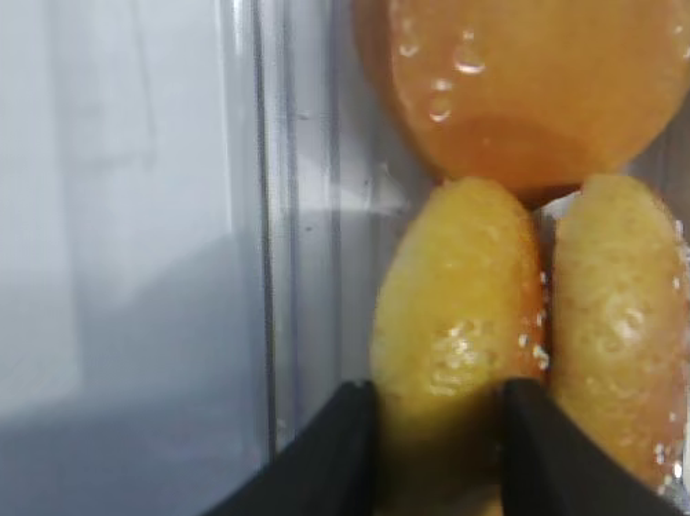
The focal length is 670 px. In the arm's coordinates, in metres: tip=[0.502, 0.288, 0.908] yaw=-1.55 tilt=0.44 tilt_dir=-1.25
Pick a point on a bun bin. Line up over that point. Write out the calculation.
Bun bin: at (272, 275)
Spot straight below the gripper: (437, 454)
Offset right in the image ~ -0.013 m
Offset up in the image ~ 0.019 m
Image right, in the arm's axes = (cos(yaw), sin(yaw)) = (cos(-1.55), sin(-1.55)) = (0.021, -1.000)
Image up, in the arm's axes = (-sin(yaw), cos(yaw)) = (1.000, 0.021)
Move = offset right * image right + offset up * image up = -0.013 * (0.021, -1.000) + 0.019 * (1.000, 0.021) = (0.019, 0.013) m
Goal = tip + move = (0.502, 0.288) + (0.019, 0.013) = (0.521, 0.301) m
Distance to move = sqrt(0.019**2 + 0.013**2) = 0.023 m
Lined up to begin with (within 0.02 m)? 0.023 >= 0.02, so no
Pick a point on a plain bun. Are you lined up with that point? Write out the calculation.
Plain bun: at (533, 83)
Spot straight below the gripper: (437, 454)
Offset right in the image ~ 0.046 m
Offset up in the image ~ 0.067 m
Image right, in the arm's axes = (cos(yaw), sin(yaw)) = (cos(-1.55), sin(-1.55)) = (0.021, -1.000)
Image up, in the arm's axes = (-sin(yaw), cos(yaw)) = (1.000, 0.021)
Move = offset right * image right + offset up * image up = 0.046 * (0.021, -1.000) + 0.067 * (1.000, 0.021) = (0.068, -0.045) m
Goal = tip + move = (0.502, 0.288) + (0.068, -0.045) = (0.570, 0.243) m
Distance to move = sqrt(0.068**2 + (-0.045)**2) = 0.082 m
Lined up (within 0.02 m)? 0.082 >= 0.02, so no
